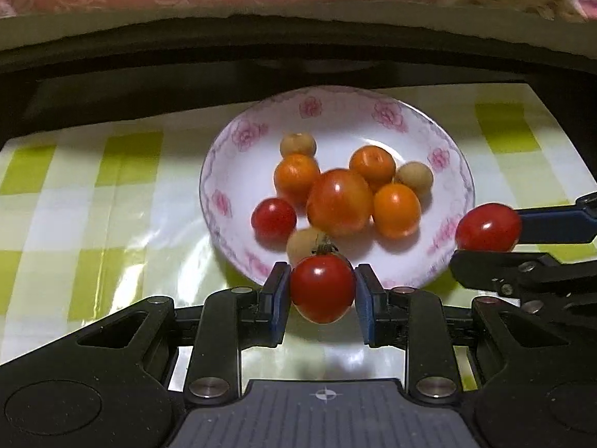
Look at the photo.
Verify: width of the orange seen at column 396, row 206 > 21 mm?
(A) Yes
(B) No
A
Is it the floral plate or the orange seen at column 396, row 206 that's farther from the camera?
(A) the orange
(B) the floral plate
B
Give me the depth of the large red tomato seen at column 321, row 283.
(A) 139 mm
(B) 73 mm
A
